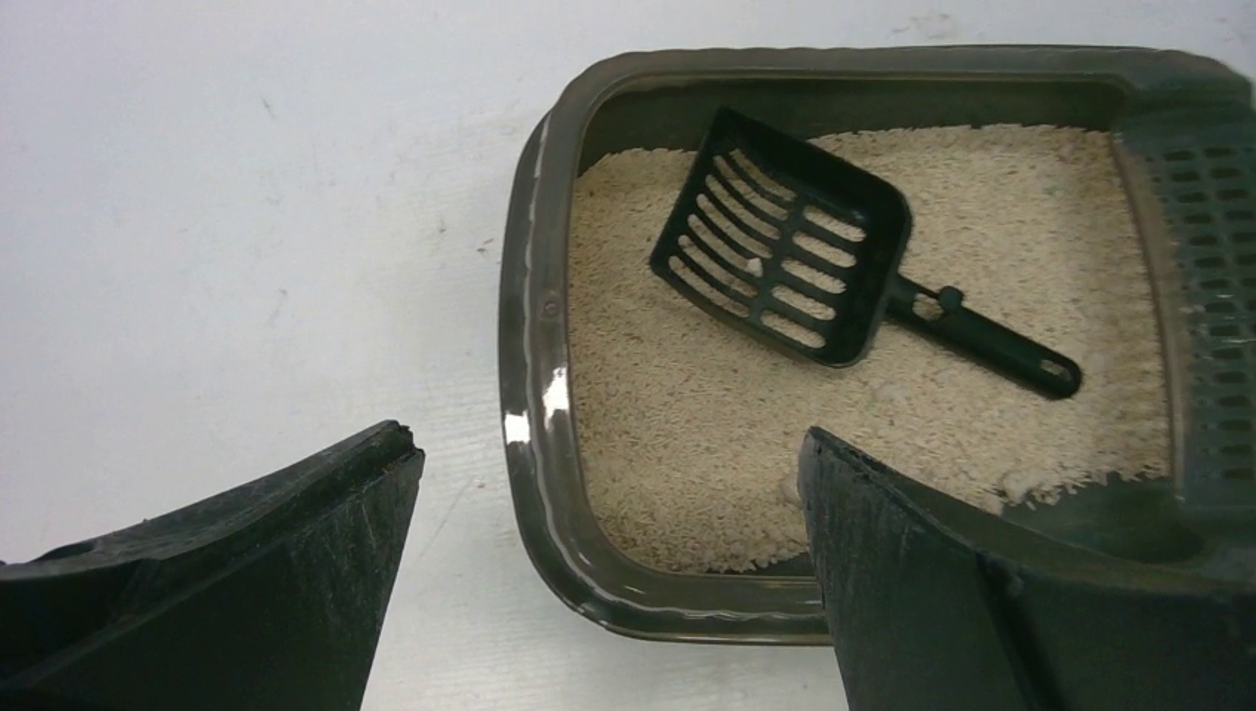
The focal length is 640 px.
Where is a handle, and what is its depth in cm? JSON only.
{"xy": [930, 311], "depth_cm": 32.5}
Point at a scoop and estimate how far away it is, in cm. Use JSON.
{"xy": [787, 230], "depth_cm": 32.9}
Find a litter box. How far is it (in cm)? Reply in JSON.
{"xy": [1161, 97], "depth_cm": 28.3}
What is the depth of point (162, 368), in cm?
35.6
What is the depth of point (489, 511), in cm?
33.8
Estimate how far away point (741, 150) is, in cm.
31.8
